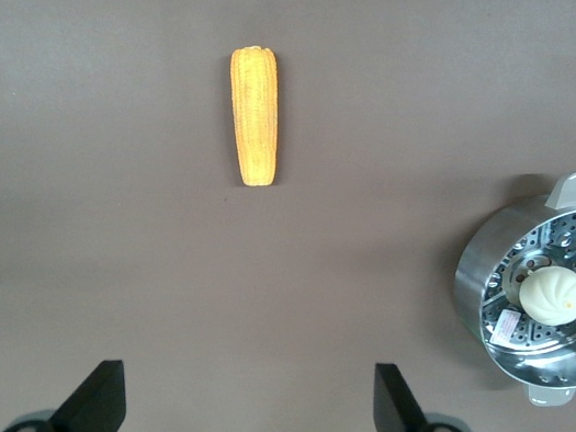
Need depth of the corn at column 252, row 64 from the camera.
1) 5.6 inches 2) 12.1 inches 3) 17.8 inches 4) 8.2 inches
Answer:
3
